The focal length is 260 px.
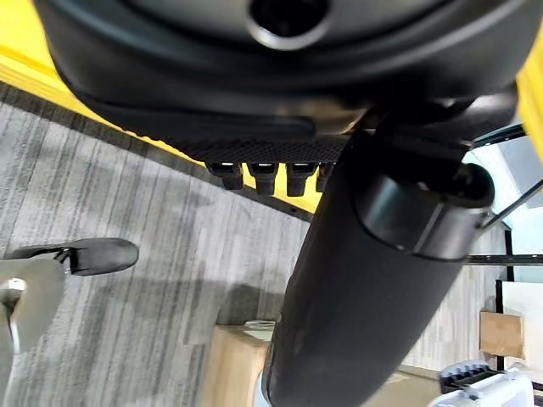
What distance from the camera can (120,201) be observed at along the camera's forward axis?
0.538m

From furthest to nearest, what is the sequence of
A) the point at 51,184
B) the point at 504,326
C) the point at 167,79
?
the point at 504,326, the point at 51,184, the point at 167,79

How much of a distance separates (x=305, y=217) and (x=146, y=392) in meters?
0.592

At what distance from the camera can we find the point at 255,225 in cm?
70.9

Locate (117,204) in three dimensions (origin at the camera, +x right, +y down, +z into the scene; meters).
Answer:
(-0.348, -0.024, 0.534)

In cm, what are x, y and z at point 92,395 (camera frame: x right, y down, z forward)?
(-37.3, 34.9, 49.4)

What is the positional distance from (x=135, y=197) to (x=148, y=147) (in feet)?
0.381

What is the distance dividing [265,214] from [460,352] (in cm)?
154.3

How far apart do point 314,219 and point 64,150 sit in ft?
2.051

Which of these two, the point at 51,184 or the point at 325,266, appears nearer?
the point at 325,266

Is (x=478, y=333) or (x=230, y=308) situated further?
(x=478, y=333)

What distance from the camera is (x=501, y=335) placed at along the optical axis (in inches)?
62.01

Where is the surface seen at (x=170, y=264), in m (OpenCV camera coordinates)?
(-0.255, 0.108, 0.578)

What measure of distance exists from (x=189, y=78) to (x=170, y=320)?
628 millimetres

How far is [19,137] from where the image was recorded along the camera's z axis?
459mm

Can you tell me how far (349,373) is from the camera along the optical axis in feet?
0.228

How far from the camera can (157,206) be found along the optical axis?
573 mm

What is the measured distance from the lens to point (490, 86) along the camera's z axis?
0.045m

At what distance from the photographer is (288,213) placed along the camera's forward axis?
78.8cm

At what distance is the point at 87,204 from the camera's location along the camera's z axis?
0.508 metres

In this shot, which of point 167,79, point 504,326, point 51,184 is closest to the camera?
point 167,79

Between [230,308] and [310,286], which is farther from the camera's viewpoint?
[230,308]

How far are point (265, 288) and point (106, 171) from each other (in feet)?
1.527
